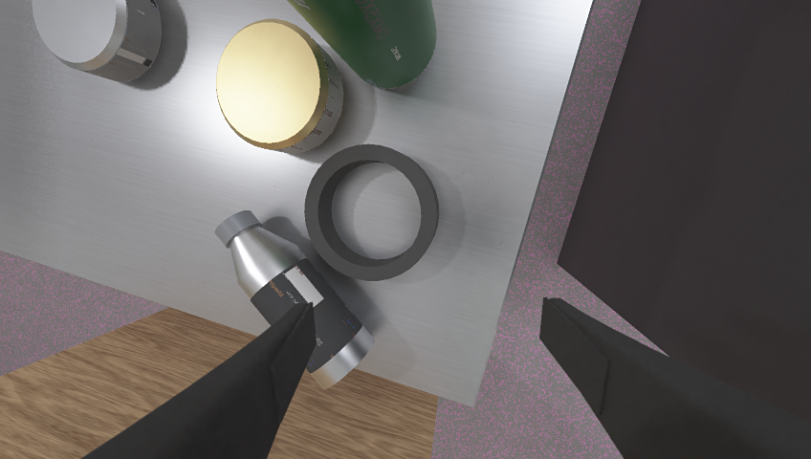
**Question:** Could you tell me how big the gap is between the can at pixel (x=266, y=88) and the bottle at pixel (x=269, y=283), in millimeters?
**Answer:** 48

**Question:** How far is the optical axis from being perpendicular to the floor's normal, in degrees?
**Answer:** 77

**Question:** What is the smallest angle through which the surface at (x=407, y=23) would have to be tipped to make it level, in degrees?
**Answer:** 90

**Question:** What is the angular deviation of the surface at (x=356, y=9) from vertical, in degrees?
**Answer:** 0

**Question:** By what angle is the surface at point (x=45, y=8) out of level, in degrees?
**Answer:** 0

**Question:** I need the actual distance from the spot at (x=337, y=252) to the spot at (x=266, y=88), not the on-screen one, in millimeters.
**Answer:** 122

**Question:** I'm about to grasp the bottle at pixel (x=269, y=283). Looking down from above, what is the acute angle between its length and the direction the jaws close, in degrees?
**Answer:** 50

